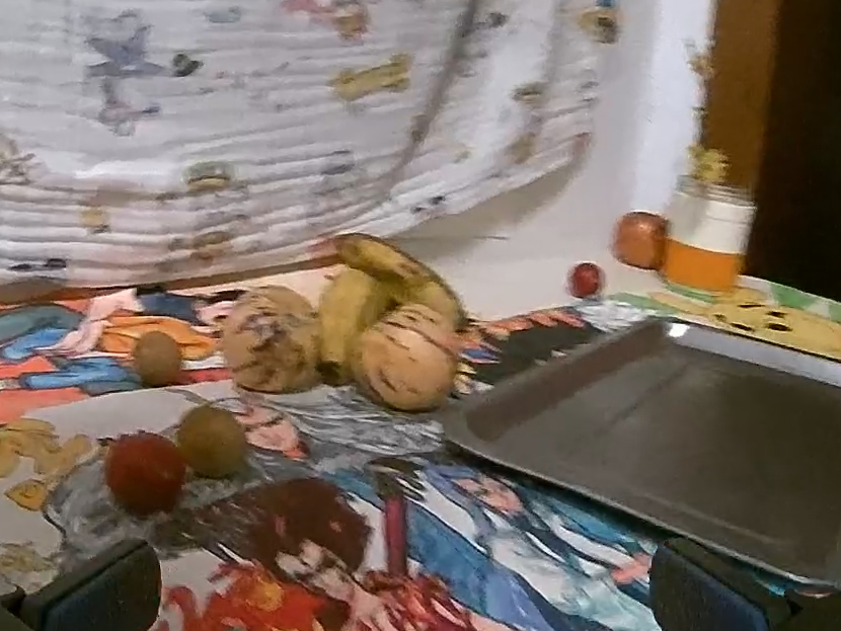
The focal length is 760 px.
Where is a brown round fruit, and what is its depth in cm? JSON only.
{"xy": [212, 439], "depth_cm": 28.7}
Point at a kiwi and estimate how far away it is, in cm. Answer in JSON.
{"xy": [157, 359], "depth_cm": 36.7}
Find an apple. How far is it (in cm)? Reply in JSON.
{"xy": [638, 240], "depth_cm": 77.9}
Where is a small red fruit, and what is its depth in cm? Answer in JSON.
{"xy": [588, 274], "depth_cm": 63.7}
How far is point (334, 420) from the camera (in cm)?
35.8
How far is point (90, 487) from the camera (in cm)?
27.0
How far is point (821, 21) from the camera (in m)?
0.77
